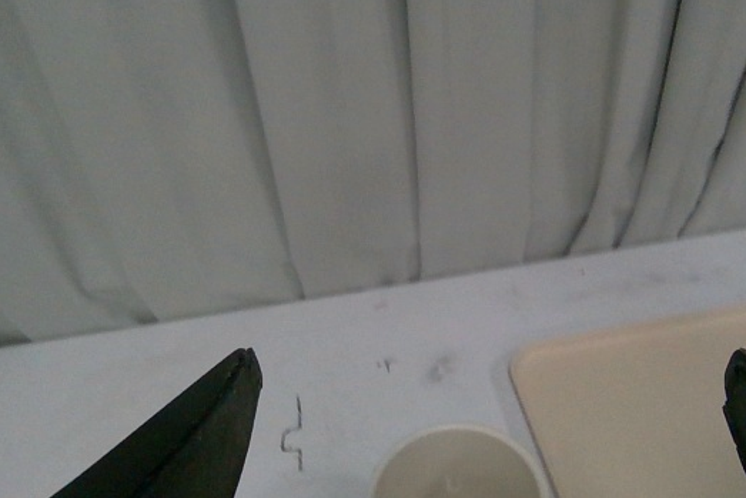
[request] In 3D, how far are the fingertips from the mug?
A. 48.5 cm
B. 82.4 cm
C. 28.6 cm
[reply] C
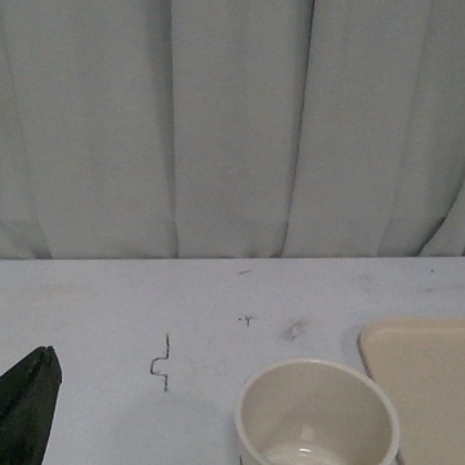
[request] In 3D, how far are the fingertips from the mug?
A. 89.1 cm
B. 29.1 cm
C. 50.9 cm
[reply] B
